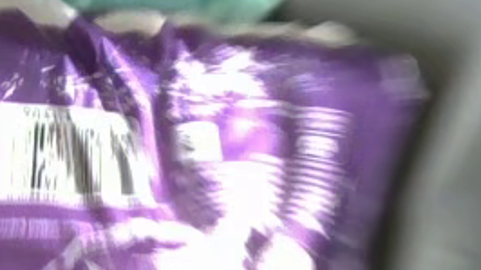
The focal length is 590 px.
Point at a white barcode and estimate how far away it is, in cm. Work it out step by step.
Position in the image: (69, 160)
Endpoints: (70, 204), (73, 108)
Apparent size = √((73 − 70)² + (204 − 108)²) = 96 px
Physical size ≈ 2.6 cm
Depth = focal length × physical size / apparent size = 590 × 2.6 / 96 = 16.0 cm
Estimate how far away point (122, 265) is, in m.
0.163
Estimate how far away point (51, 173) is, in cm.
16.0
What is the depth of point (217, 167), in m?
0.163
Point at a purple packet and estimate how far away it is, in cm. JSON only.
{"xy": [109, 176], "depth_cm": 16.3}
